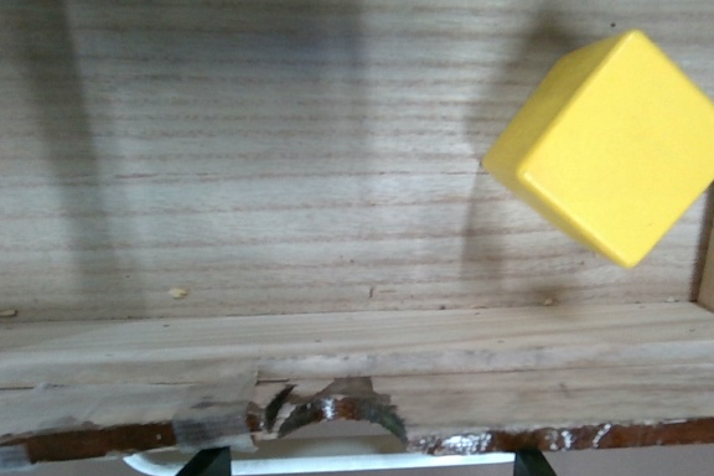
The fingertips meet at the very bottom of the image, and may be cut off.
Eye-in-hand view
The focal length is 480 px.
finger alignment to the yellow block ... right by 7.1 cm, up by 10.6 cm
range to the yellow block ... 13.4 cm
